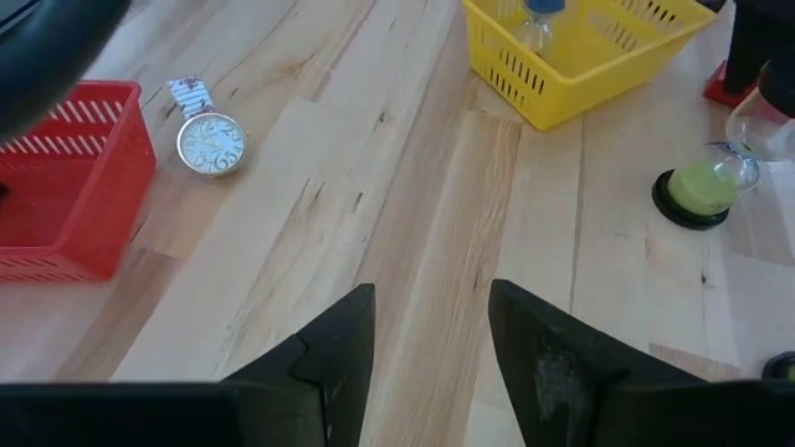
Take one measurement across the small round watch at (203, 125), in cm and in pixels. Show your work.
Actual span ≈ 3.4 cm
Endpoints: (180, 129), (235, 121)
Span in pixels = √((235 − 180)² + (129 − 121)²) = 56 px
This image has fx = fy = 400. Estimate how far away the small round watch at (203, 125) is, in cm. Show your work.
Depth = focal length × actual span ÷ span in pixels = 400 × 3.4 ÷ 56 = 24.3 cm
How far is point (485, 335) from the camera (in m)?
0.216
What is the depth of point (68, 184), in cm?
25.7
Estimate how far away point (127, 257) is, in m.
0.234
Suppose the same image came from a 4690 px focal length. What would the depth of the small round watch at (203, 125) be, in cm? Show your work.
Depth = focal length × actual span ÷ span in pixels = 4690 × 3.4 ÷ 56 = 284.8 cm
